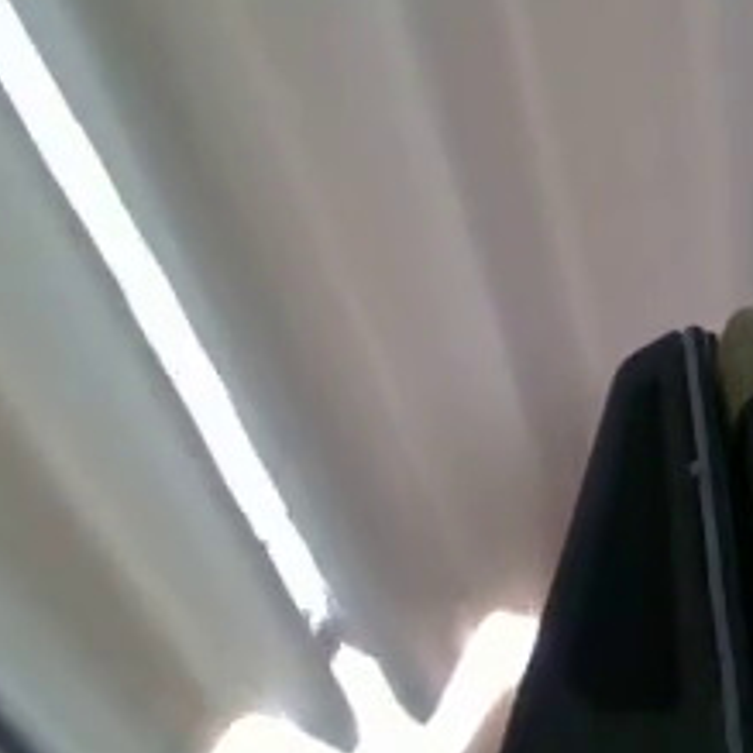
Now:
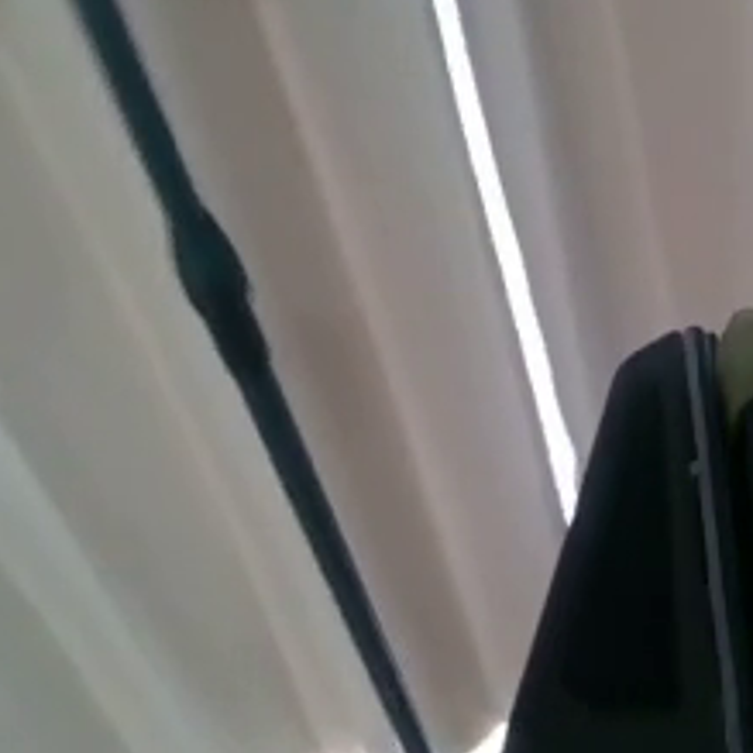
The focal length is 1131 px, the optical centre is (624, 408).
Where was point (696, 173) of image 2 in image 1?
[305, 50]
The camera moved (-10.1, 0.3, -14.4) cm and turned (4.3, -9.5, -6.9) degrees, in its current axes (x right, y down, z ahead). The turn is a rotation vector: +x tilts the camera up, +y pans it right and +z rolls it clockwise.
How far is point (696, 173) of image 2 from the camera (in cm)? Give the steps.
Same point in image 1: (305, 50)
Lens distortion: small
Corrected for the turn = (305, 50) rotated by (-4.3, 9.5, 6.9) degrees = (542, 127)
Shift in x = 542 - 696 = -154 px
Pixels from centre = 542 - 624 = -82 px
Depth = (focal length * move right - pixels from centre * move ahead) / shift = (1131 * (-10.1) - (-82) * (-14.4)) / (-154) = (-11423.1 - 1180.8) / (-154) = -12603.9 / (-154) = 81.8 cm
